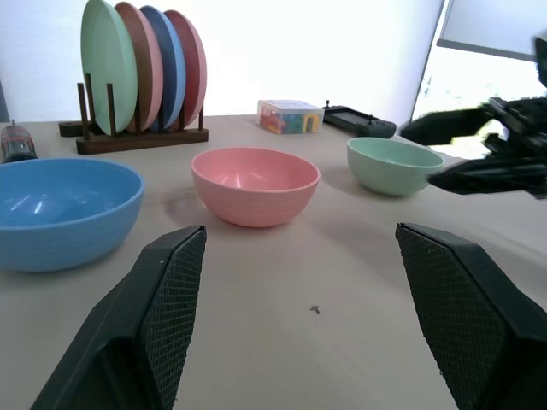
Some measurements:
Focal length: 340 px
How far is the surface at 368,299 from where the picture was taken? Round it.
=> Around 26 centimetres.
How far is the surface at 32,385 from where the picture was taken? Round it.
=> Around 17 centimetres.
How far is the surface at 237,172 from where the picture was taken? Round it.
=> Around 41 centimetres.
